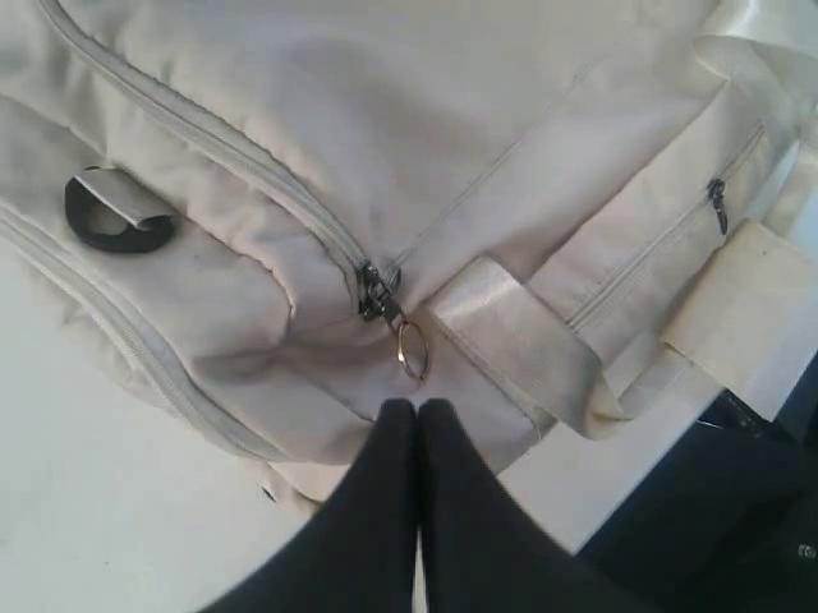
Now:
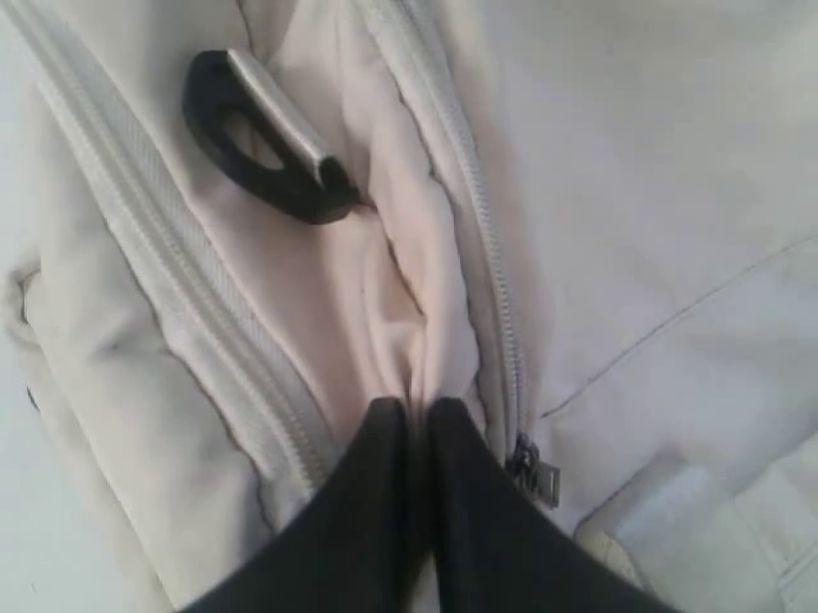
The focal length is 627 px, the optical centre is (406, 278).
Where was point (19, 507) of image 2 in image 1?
[119, 414]
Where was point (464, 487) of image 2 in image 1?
on the gripper
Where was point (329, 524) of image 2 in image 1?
on the gripper
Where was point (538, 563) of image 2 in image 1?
on the gripper
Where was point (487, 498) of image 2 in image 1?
on the gripper
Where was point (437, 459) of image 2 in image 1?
on the gripper
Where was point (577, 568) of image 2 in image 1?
on the gripper
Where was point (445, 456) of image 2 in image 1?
on the gripper
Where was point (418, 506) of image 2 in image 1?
on the gripper
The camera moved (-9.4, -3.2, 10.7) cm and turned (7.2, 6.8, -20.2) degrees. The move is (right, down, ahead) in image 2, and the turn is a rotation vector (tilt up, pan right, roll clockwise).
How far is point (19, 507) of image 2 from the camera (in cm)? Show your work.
Same point in image 1: (119, 414)
Lens distortion: small
With the camera's turn undone = (119, 414) rotated by (-7.2, -6.8, 20.2) degrees = (-32, 376)
Shift in y = 376 − 507 = -131 px
Pixels from centre = 376 − 278 = 98 px
Depth = (focal length × move down − pixels from centre × move ahead) / shift = (627 × (-3.2) − 98 × 10.7) / (-131) = (-2006.4 − 1048.6) / (-131) = -3055 / (-131) = 23.3 cm
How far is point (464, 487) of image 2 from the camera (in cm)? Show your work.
Same point in image 1: it moves with the camera, so can't triangulate
Estimated depth ≈ 8.5 cm
